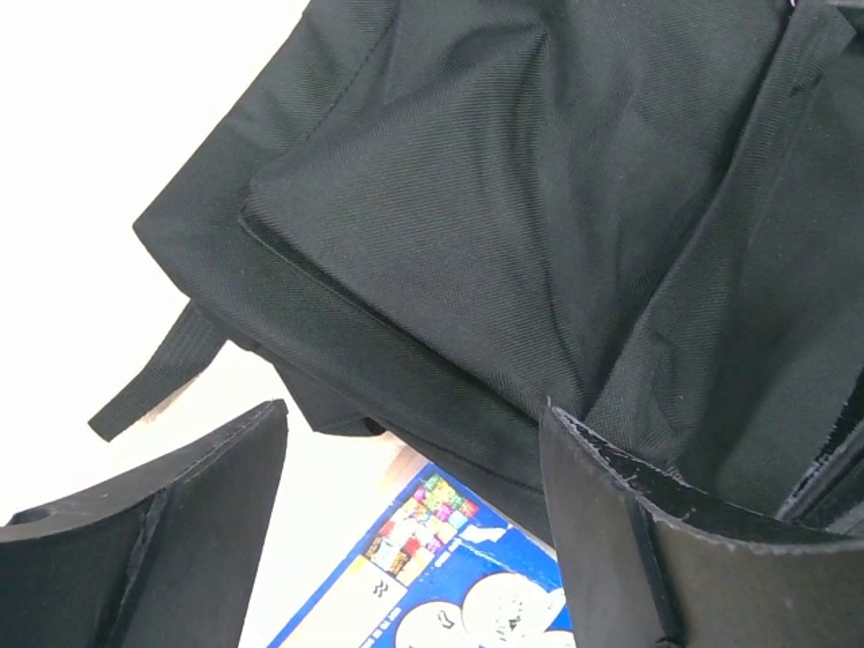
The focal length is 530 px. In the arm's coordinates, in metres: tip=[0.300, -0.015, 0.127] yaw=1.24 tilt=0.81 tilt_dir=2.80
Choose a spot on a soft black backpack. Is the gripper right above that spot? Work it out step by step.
Soft black backpack: pixel (483, 219)
Where the gripper would land: (414, 397)
Offset right in the image: about 0.024 m
Offset up in the image: about 0.062 m
Image right, in the arm's axes = (cos(yaw), sin(yaw)) = (cos(1.24), sin(1.24)) = (0.325, 0.946)
Image up, in the arm's axes = (-sin(yaw), cos(yaw)) = (-0.946, 0.325)
Move = offset right * image right + offset up * image up = 0.024 * (0.325, 0.946) + 0.062 * (-0.946, 0.325) = (-0.051, 0.043) m
New position = tip + move = (0.300, -0.015) + (-0.051, 0.043) = (0.249, 0.028) m
Length of the move = sqrt((-0.051)^2 + 0.043^2) = 0.067 m
Lined up (within 0.02 m)? 0.067 >= 0.02, so no
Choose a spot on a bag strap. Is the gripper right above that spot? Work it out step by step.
Bag strap: pixel (193, 340)
Where the gripper would land: (414, 397)
Offset right in the image: about -0.110 m
Offset up in the image: about 0.014 m
Image right, in the arm's axes = (cos(yaw), sin(yaw)) = (cos(1.24), sin(1.24)) = (0.325, 0.946)
Image up, in the arm's axes = (-sin(yaw), cos(yaw)) = (-0.946, 0.325)
Move = offset right * image right + offset up * image up = -0.110 * (0.325, 0.946) + 0.014 * (-0.946, 0.325) = (-0.049, -0.100) m
New position = tip + move = (0.300, -0.015) + (-0.049, -0.100) = (0.251, -0.115) m
Length of the move = sqrt((-0.049)^2 + (-0.100)^2) = 0.111 m
Lined up (within 0.02 m)? 0.111 >= 0.02, so no
